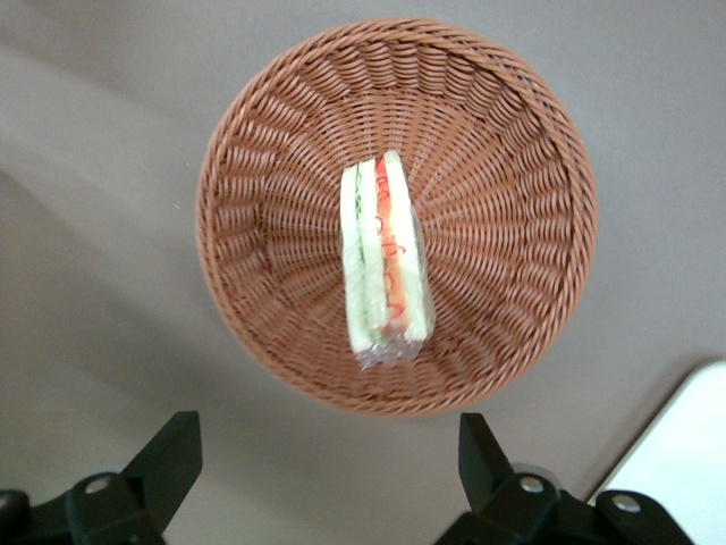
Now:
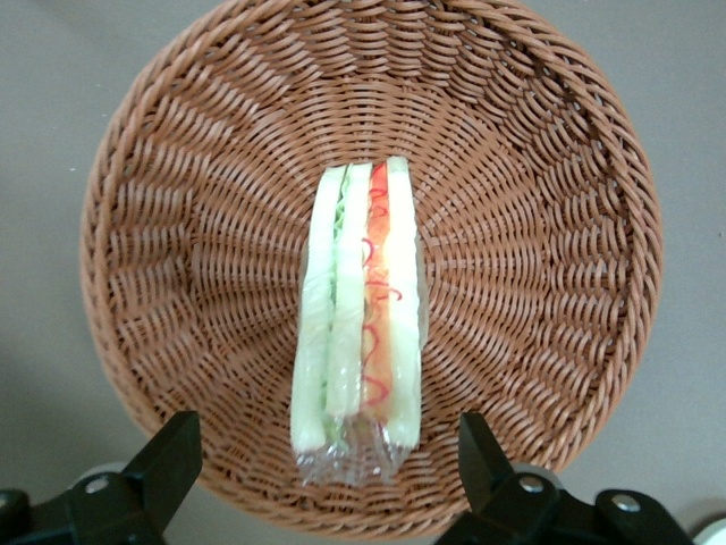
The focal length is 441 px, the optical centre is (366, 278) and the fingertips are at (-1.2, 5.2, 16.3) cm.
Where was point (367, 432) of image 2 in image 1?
[393, 333]
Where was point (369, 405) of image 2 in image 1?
[393, 319]
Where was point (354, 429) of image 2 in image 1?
[385, 333]
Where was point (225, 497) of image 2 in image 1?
[324, 401]
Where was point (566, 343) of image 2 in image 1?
[543, 256]
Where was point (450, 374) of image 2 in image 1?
[464, 294]
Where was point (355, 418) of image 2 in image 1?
[385, 327]
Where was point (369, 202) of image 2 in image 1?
[376, 189]
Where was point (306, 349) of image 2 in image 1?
[351, 294]
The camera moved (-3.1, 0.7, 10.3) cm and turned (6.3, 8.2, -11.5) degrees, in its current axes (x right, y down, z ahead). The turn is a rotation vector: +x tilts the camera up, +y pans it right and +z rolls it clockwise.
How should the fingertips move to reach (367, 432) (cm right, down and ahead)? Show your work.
In image 1: (393, 333)
Lens distortion: small
Without the rotation = (393, 333) rotated by (-6.3, -8.2, 11.5) degrees = (313, 381)
Shift in x = 313 - 367 = -54 px
Pixels from centre = 313 - 366 = -53 px
Depth = (focal length · move right - pixels from centre · move ahead) / shift = (441 · (-3.1) - (-53) · 10.3) / (-54) = (-1367.1 - (-545.9)) / (-54) = -821.2 / (-54) = 15.2 cm
Right of the camera = (x - centre x) · depth / focal length = (367 - 366) · 15.2 / 441 = 0.0 cm
Down from the camera = (y - centre y) · depth / focal length = (432 - 278) · 15.2 / 441 = 5.3 cm
Offset = (right, down, depth) - fingertips = (0.0, 5.3, 15.2) - (-1.2, 5.2, 16.3) = (1.2, 0.1, -1.1) cm
Between the fingers? yes
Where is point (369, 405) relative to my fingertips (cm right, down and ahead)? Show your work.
In image 1: (393, 319)
Lens distortion: small
Without the rotation = (393, 319) rotated by (-6.3, -8.2, 11.5) degrees = (316, 367)
Shift in x = 316 - 369 = -53 px
Pixels from centre = 316 - 366 = -50 px
Depth = (focal length · move right - pixels from centre · move ahead) / shift = (441 · (-3.1) - (-50) · 10.3) / (-53) = (-1367.1 - (-515)) / (-53) = -852.1 / (-53) = 16.1 cm
Right of the camera = (x - centre x) · depth / focal length = (369 - 366) · 16.1 / 441 = 0.1 cm
Down from the camera = (y - centre y) · depth / focal length = (405 - 278) · 16.1 / 441 = 4.6 cm
Offset = (right, down, depth) - fingertips = (0.1, 4.6, 16.1) - (-1.2, 5.2, 16.3) = (1.3, -0.6, -0.2) cm
Between the fingers? yes
